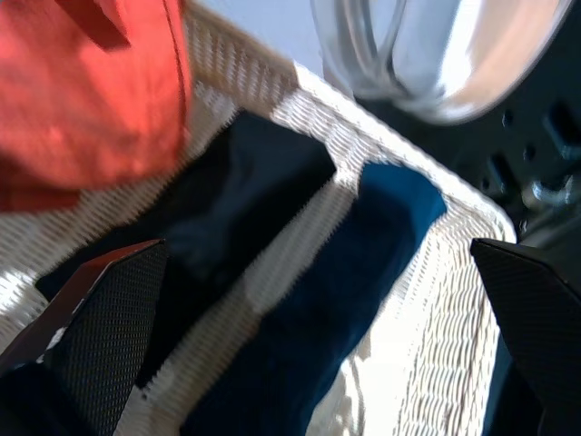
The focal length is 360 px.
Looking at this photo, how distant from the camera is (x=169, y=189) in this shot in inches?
11.91

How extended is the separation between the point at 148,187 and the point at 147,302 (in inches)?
9.33

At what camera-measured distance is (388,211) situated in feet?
1.04

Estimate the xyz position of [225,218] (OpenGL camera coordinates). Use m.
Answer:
(-0.051, -0.001, -0.288)

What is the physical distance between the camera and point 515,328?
8.7 centimetres

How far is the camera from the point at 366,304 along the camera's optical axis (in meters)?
0.30

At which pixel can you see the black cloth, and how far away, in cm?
(231, 194), 29.0 cm

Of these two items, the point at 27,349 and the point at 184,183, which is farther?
the point at 184,183

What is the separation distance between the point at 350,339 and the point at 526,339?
0.750 feet

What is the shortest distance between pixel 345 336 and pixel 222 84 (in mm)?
252

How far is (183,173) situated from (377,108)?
0.18 metres

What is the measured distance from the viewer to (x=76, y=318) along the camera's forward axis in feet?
0.21

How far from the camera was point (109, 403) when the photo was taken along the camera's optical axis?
7.2cm

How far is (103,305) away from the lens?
0.07 metres

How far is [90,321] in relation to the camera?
0.07 metres

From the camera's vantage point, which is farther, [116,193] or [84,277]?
[116,193]

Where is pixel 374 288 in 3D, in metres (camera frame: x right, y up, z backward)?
(0.073, -0.061, -0.305)
